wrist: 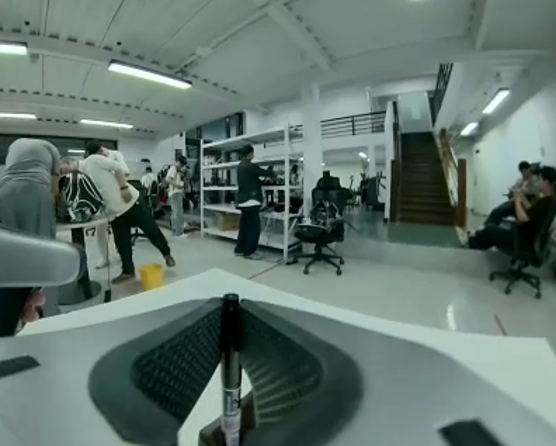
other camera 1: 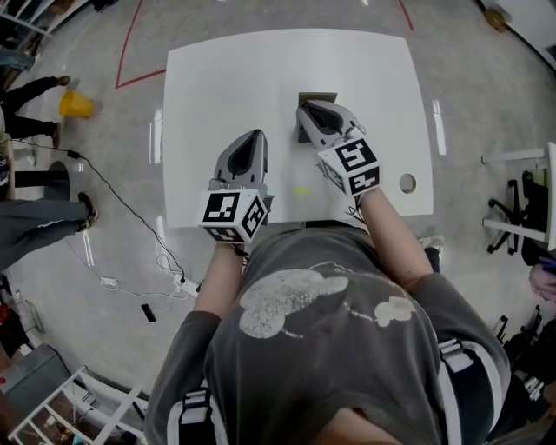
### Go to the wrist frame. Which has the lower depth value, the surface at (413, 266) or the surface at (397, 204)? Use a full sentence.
Between the surface at (397, 204) and the surface at (413, 266), the nearer to the camera turns out to be the surface at (413, 266).

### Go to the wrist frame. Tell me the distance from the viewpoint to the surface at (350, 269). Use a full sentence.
From where the picture was taken, the surface at (350, 269) is about 8.8 feet away.

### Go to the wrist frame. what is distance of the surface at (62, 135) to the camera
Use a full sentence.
Looking through the camera, the surface at (62, 135) is about 11.2 feet away.

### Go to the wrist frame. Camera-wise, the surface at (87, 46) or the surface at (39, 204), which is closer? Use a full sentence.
Out of the surface at (87, 46) and the surface at (39, 204), closest to the camera is the surface at (39, 204).

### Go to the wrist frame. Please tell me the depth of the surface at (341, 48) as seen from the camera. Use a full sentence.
Relative to the camera, the surface at (341, 48) sits at a depth of 7.7 feet.

